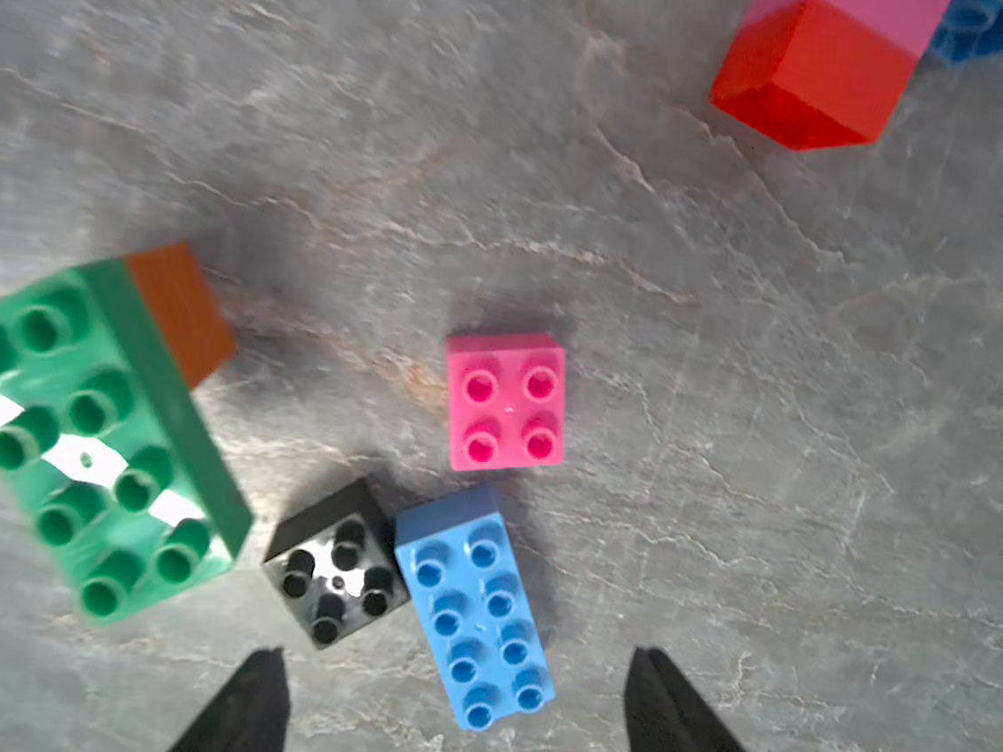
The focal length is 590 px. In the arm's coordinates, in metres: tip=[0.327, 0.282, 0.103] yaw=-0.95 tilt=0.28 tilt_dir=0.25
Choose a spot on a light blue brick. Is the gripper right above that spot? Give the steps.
Light blue brick: at (456, 555)
Spot straight below the gripper: (425, 464)
Gap right in the image ≈ 0.008 m
Gap up in the image ≈ -0.019 m
Image right, in the arm's axes = (cos(yaw), sin(yaw)) = (cos(-0.95), sin(-0.95)) = (0.582, -0.813)
Image up, in the arm's axes = (-sin(yaw), cos(yaw)) = (0.813, 0.582)
Move = gap right * image right + gap up * image up = 0.008 * (0.582, -0.813) + (-0.019) * (0.813, 0.582) = (-0.011, -0.018) m
Target = tip + move = (0.327, 0.282) + (-0.011, -0.018) = (0.316, 0.264) m
Length of the move = sqrt((-0.011)^2 + (-0.018)^2) = 0.021 m
Lined up (within 0.02 m)? 0.021 >= 0.02, so no
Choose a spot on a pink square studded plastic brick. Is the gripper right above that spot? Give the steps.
Pink square studded plastic brick: at (502, 372)
Spot straight below the gripper: (425, 464)
Gap right in the image ≈ 0.020 m
Gap up in the image ≈ 0.031 m
Image right, in the arm's axes = (cos(yaw), sin(yaw)) = (cos(-0.95), sin(-0.95)) = (0.582, -0.813)
Image up, in the arm's axes = (-sin(yaw), cos(yaw)) = (0.813, 0.582)
Move = gap right * image right + gap up * image up = 0.020 * (0.582, -0.813) + 0.031 * (0.813, 0.582) = (0.037, 0.002) m
Target = tip + move = (0.327, 0.282) + (0.037, 0.002) = (0.364, 0.284) m
Length of the move = sqrt(0.037^2 + 0.002^2) = 0.037 m
Lined up (within 0.02 m)? 0.037 >= 0.02, so no
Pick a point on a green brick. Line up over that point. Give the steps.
Green brick: at (55, 364)
Spot straight below the gripper: (425, 464)
Gap right in the image ≈ -0.072 m
Gap up in the image ≈ 0.044 m
Image right, in the arm's axes = (cos(yaw), sin(yaw)) = (cos(-0.95), sin(-0.95)) = (0.582, -0.813)
Image up, in the arm's axes = (-sin(yaw), cos(yaw)) = (0.813, 0.582)
Move = gap right * image right + gap up * image up = -0.072 * (0.582, -0.813) + 0.044 * (0.813, 0.582) = (-0.006, 0.084) m
Target = tip + move = (0.327, 0.282) + (-0.006, 0.084) = (0.321, 0.366) m
Length of the move = sqrt((-0.006)^2 + 0.084^2) = 0.084 m
Lined up before the move (within 0.02 m)? 0.084 >= 0.02, so no
